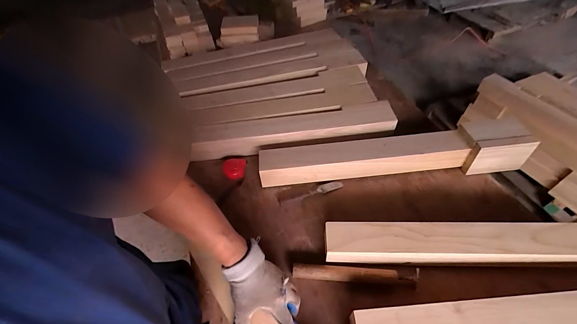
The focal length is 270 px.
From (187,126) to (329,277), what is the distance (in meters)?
0.61

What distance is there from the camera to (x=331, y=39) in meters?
1.17

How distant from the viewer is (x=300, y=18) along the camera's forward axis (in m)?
1.44

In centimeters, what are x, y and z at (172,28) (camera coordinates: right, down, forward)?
(-57.1, -65.6, 134.5)

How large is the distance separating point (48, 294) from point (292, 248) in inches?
21.30

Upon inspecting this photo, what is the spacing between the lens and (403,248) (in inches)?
22.87

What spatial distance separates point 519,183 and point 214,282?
1760mm

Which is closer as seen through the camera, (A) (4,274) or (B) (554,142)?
(A) (4,274)

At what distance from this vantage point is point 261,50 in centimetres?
110.5

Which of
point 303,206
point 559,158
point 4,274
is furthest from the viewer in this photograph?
point 559,158

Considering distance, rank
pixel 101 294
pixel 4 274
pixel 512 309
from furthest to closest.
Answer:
pixel 512 309
pixel 101 294
pixel 4 274

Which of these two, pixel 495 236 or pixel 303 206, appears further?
pixel 303 206

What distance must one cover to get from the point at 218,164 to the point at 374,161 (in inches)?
18.92

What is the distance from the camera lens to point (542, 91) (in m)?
1.66

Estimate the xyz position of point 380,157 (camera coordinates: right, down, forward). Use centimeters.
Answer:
(25.4, -1.2, 75.5)

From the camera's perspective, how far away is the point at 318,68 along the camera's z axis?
1034 mm

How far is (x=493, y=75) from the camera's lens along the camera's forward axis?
1505 mm

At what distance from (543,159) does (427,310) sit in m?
1.43

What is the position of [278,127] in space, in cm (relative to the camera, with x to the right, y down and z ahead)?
(-3.2, -10.7, 84.3)

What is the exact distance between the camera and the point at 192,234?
0.45 meters

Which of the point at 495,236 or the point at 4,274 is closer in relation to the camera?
the point at 4,274

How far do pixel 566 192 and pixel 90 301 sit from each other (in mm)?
1927

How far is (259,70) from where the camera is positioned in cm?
109.0
